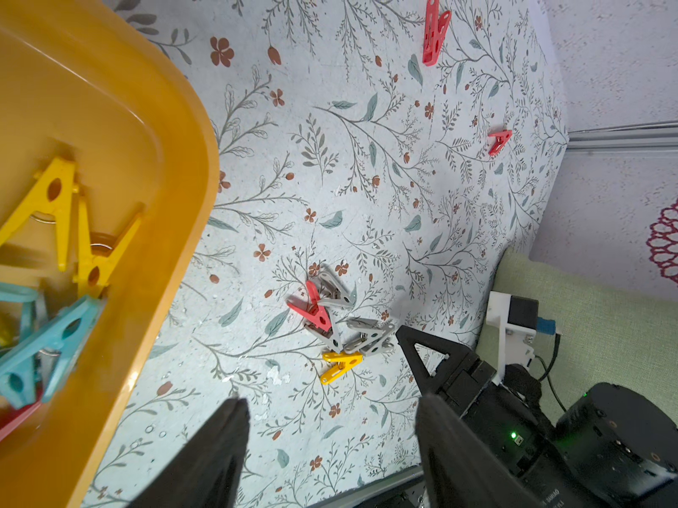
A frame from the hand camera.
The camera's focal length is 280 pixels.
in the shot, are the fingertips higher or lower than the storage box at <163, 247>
lower
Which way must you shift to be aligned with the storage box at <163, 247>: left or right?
left
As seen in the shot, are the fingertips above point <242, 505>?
yes
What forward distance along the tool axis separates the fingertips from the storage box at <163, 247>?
7.8 cm
